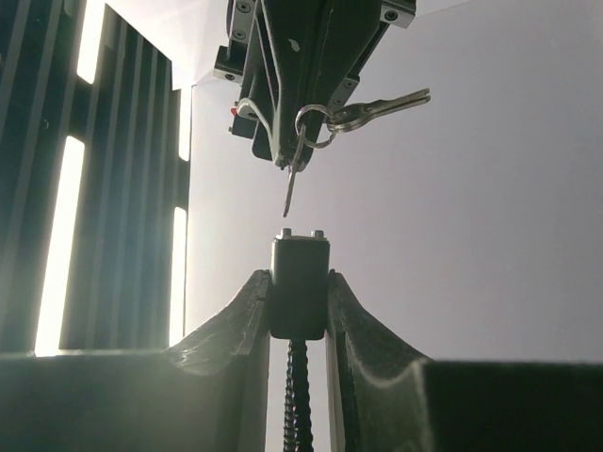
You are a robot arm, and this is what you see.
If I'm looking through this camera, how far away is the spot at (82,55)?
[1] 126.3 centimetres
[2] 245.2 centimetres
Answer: 2
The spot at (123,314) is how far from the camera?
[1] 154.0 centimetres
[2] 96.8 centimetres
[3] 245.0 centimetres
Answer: 3
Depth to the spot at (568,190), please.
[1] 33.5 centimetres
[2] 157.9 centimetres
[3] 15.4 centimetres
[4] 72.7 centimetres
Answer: 4
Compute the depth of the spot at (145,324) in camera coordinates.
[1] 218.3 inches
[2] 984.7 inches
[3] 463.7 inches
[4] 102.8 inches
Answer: 4
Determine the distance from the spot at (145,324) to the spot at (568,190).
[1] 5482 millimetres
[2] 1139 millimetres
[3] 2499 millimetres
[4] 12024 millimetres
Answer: 3
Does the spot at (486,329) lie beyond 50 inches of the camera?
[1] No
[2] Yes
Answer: 1
